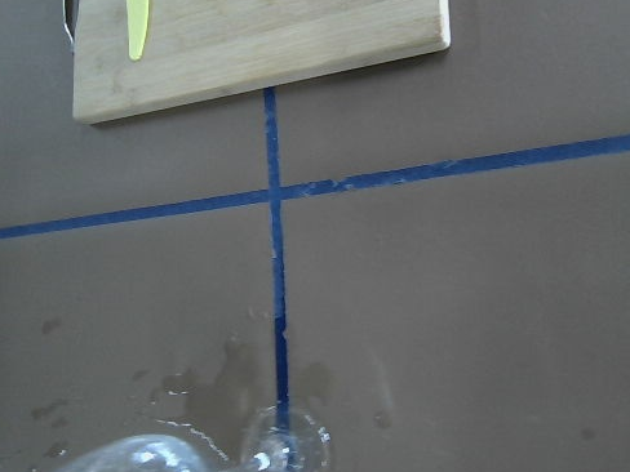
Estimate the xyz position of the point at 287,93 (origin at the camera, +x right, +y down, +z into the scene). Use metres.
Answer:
(-0.021, -0.108, 0.454)

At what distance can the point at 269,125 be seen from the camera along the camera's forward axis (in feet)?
1.504

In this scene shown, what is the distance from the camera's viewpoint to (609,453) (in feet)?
1.086

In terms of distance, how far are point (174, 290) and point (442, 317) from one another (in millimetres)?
218

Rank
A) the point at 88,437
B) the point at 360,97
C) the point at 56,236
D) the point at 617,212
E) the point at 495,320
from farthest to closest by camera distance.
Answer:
the point at 56,236
the point at 88,437
the point at 360,97
the point at 495,320
the point at 617,212

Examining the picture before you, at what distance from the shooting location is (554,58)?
0.366 metres

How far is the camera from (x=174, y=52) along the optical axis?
485 millimetres

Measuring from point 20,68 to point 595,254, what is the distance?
54.2 centimetres

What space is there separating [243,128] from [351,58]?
0.105 meters

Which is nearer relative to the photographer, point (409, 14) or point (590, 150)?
point (590, 150)

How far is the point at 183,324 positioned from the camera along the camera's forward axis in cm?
47.5

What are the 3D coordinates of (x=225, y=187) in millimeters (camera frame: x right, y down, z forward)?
(-70, -38, 470)

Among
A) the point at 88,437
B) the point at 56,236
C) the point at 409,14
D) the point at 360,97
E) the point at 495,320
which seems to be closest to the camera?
the point at 495,320

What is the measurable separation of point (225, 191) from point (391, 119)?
143 mm

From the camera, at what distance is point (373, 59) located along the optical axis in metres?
0.414

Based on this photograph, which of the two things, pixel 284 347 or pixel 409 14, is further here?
pixel 284 347

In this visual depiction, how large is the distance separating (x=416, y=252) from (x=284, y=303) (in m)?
0.106

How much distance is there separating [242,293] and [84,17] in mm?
288

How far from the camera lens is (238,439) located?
443 millimetres

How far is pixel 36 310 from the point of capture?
551 mm

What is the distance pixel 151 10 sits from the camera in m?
0.500

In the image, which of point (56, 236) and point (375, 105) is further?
point (56, 236)

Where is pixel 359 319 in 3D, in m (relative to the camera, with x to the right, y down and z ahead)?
(0.031, 0.057, 0.409)
